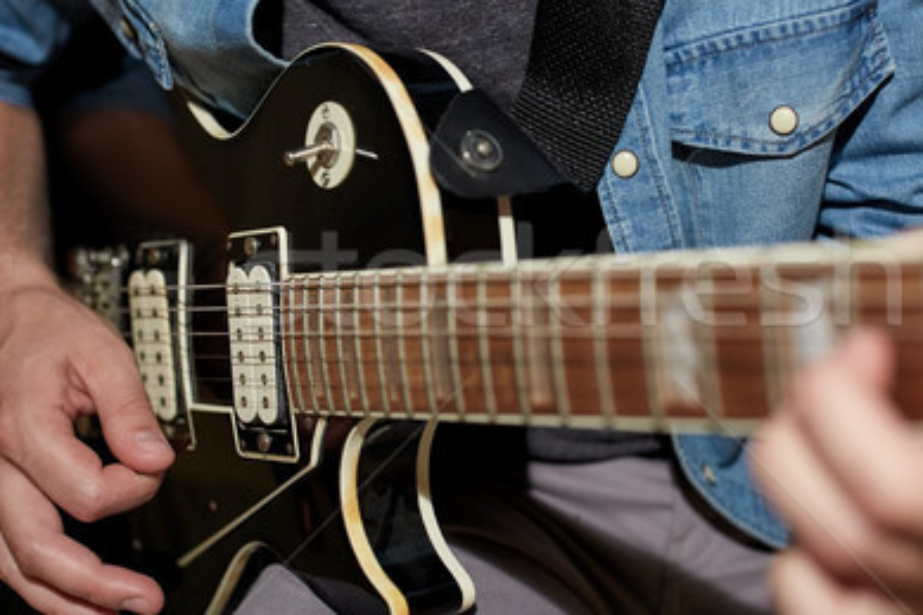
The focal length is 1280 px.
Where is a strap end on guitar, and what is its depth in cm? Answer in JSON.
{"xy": [487, 153], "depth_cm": 50.6}
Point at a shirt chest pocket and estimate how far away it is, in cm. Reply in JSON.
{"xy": [767, 119], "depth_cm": 54.4}
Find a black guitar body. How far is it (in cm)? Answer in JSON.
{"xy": [285, 459], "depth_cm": 54.6}
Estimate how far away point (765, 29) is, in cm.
53.6
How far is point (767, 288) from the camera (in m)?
0.38
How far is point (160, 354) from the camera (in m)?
0.62
